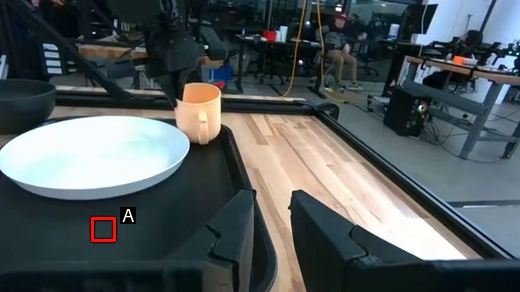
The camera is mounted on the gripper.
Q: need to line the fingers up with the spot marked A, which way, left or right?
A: Left.
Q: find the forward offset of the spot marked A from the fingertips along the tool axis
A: Around 0.170m.
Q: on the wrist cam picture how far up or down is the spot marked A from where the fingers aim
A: Down 0.128m.
